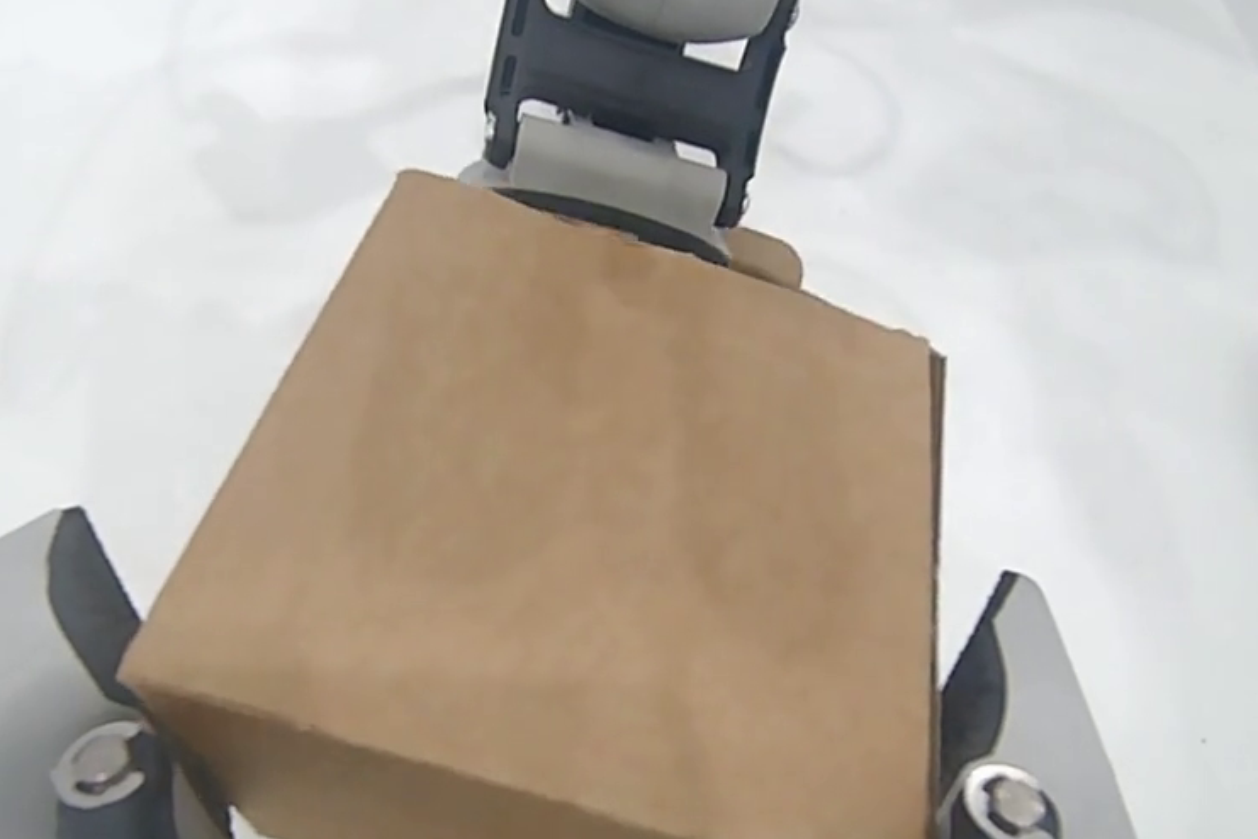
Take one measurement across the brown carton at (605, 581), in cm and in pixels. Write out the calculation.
Actual size: about 8.2 cm
Edge pixels: (231, 470), (933, 679)
Size in the image = sqrt((933 - 231)^2 + (679 - 470)^2) = 732 px
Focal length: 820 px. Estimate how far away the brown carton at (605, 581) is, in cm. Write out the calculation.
Distance from the camera = focal length * actual size / size in the image = 820 * 8.2 / 732 = 9.2 cm
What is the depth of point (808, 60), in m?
0.281
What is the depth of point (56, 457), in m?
0.173
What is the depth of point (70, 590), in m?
0.092
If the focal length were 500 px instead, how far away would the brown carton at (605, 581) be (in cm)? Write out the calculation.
Distance from the camera = focal length * actual size / size in the image = 500 * 8.2 / 732 = 5.6 cm
